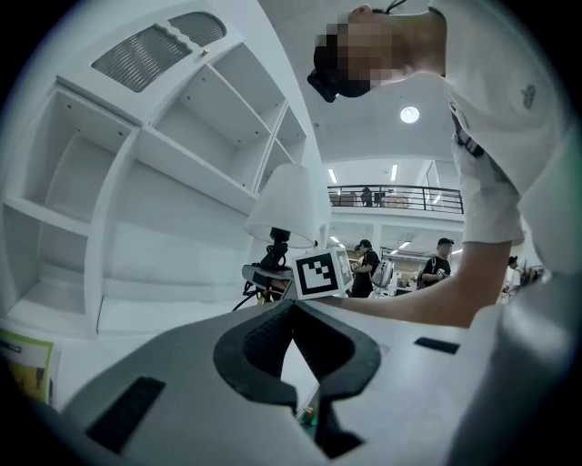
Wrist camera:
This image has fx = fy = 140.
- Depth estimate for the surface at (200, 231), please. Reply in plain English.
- In camera coordinates, the surface at (200, 231) has a depth of 57.8cm.
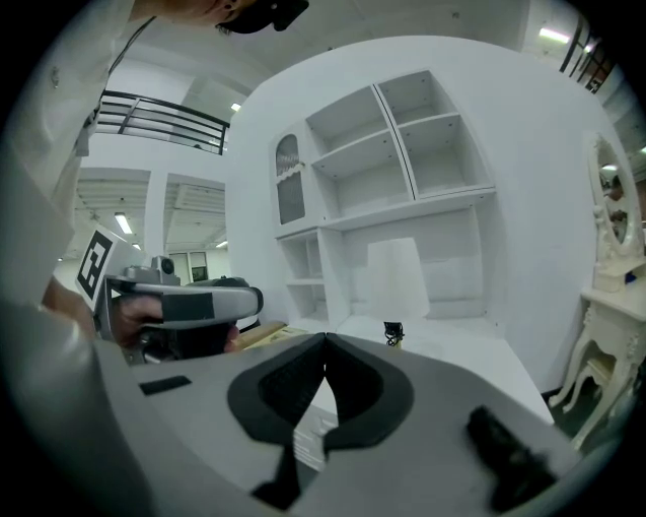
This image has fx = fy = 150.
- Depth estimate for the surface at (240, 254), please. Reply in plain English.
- In camera coordinates, the surface at (240, 254) has a depth of 160.0cm.
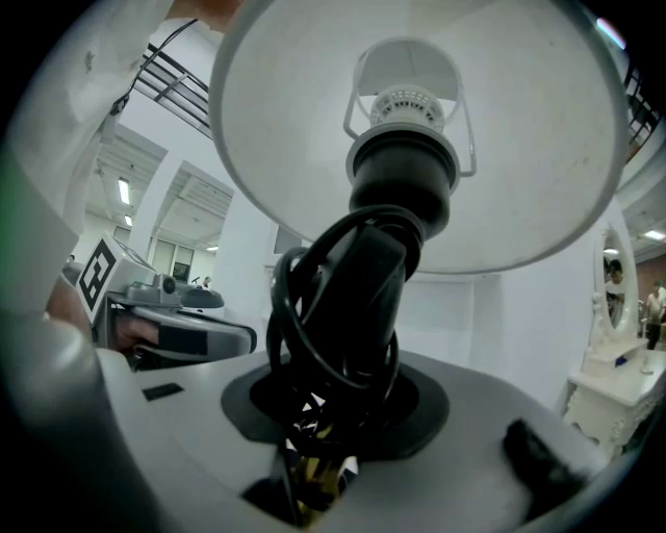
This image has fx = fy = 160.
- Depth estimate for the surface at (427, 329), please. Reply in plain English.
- In camera coordinates, the surface at (427, 329) has a depth of 63.8cm.
